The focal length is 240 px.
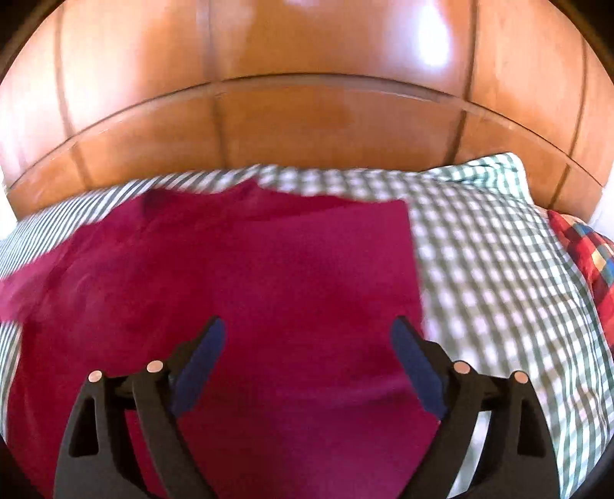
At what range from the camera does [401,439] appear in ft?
0.32

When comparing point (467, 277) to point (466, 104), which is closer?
point (467, 277)

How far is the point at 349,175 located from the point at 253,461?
0.34 m

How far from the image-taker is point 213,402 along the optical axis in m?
0.12

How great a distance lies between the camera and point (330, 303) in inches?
6.10

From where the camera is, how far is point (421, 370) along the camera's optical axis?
0.08 metres

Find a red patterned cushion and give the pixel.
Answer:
(587, 249)

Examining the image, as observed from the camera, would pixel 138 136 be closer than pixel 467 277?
No

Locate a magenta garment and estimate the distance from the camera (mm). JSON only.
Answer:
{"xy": [268, 276], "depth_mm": 168}

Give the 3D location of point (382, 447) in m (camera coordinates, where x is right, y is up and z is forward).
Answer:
(0.044, -0.102, 0.097)

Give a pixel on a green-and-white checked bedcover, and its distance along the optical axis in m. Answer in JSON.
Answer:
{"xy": [499, 276], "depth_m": 0.201}

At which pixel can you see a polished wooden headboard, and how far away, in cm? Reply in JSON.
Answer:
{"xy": [307, 114], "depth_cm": 32.4}

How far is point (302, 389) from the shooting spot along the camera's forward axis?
0.12 meters

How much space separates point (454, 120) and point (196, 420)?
49.7 cm

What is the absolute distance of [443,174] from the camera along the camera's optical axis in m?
0.36

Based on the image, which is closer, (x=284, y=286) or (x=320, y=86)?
(x=284, y=286)

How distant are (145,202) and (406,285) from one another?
1.000 feet

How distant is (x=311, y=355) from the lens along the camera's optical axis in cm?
13.2

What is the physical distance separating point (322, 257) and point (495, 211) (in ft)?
1.04

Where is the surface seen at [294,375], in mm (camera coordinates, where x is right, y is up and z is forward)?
(-4, -65, 125)

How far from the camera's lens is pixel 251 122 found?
1.098 ft
